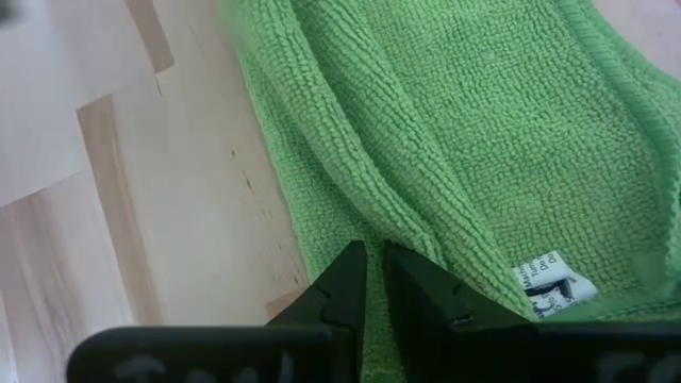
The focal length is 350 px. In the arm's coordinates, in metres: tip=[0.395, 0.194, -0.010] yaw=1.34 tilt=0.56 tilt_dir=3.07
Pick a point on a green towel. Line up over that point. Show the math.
Green towel: at (367, 228)
Spot straight below the gripper: (374, 251)
Gap right in the image ≈ -0.002 m
Gap up in the image ≈ 0.008 m
Image right, in the arm's axes = (cos(yaw), sin(yaw)) = (cos(1.34), sin(1.34)) = (0.229, 0.973)
Image up, in the arm's axes = (-sin(yaw), cos(yaw)) = (-0.973, 0.229)
Move = gap right * image right + gap up * image up = -0.002 * (0.229, 0.973) + 0.008 * (-0.973, 0.229) = (-0.008, 0.000) m
Target = tip + move = (0.395, 0.194) + (-0.008, 0.000) = (0.387, 0.194) m
Length of the move = sqrt((-0.008)^2 + 0.000^2) = 0.008 m
Lined up before moving (within 0.02 m)? 0.008 < 0.02, so yes
